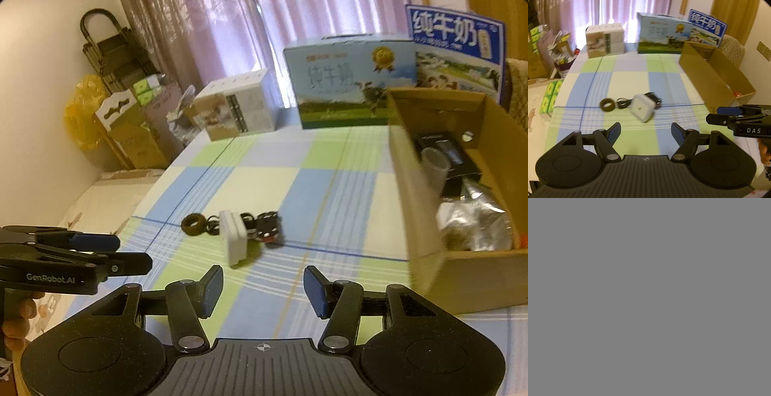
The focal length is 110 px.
Prompt: What's the 3D distance the surface at <710, 55> to the white square adapter at <642, 108> in inches? Digits only.
Response: 20.0

Prompt: Which is the more distant of the surface at <634, 113> and the surface at <562, 39>?
Response: surface at <562, 39>

Prompt: Compared to the surface at <688, 134>, how much farther from the lens is the white square adapter at <642, 108> in inches? Digits only.
Response: 8.1

Prompt: Say how much deeper the surface at <710, 55> sits than the surface at <728, 144>. I need it in inches. Digits only.
Response: 18.5

Prompt: Which is closest to the camera between the surface at <667, 98> and the surface at <696, 5>?
Response: surface at <667, 98>

